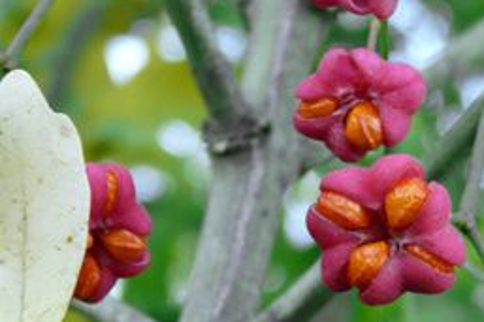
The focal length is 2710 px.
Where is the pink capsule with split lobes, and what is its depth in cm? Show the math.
Pixel: (385, 230)
Endpoints: (321, 191), (454, 273)
Apparent span = √((454 − 321)² + (273 − 191)²) = 156 px
True span ≈ 1.4 cm
Distance from the camera = focal length × true span ÷ apparent span = 2710 × 1.4 ÷ 156 = 24.3 cm
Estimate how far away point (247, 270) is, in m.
0.275
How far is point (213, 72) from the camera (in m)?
0.276
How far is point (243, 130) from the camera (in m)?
0.285
